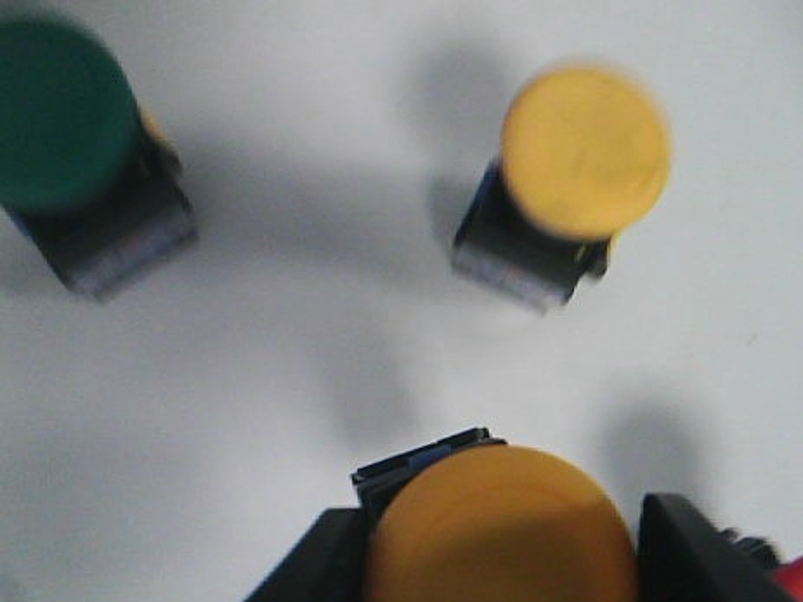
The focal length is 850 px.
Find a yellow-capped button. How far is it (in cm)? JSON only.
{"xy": [496, 588], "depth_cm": 10.6}
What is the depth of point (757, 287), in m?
0.29
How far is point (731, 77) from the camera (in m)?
0.30
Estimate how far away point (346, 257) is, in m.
0.26
